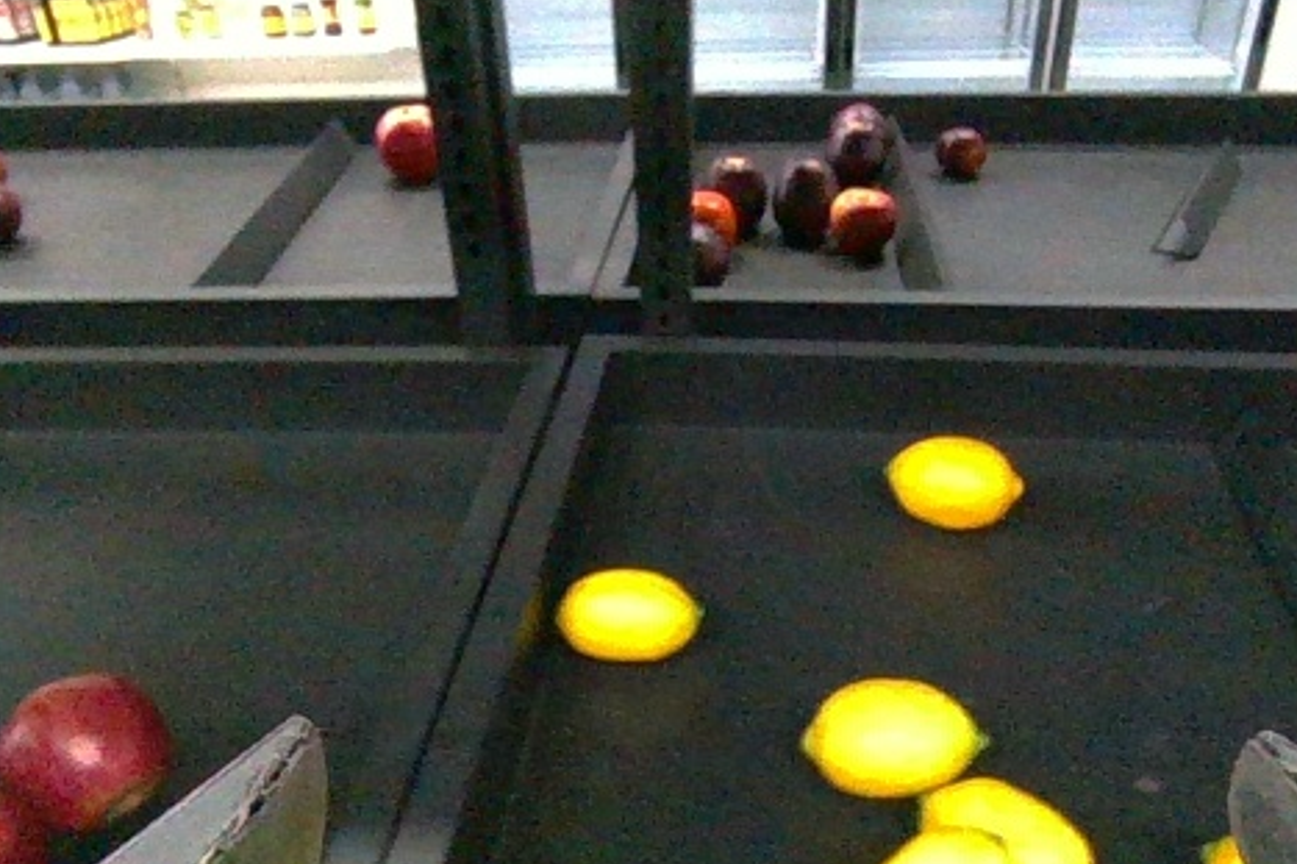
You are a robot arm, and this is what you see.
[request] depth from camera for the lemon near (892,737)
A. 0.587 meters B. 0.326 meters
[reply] A
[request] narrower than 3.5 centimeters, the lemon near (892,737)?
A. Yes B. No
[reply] B
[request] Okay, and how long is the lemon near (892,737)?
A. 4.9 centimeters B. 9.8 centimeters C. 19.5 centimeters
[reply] B
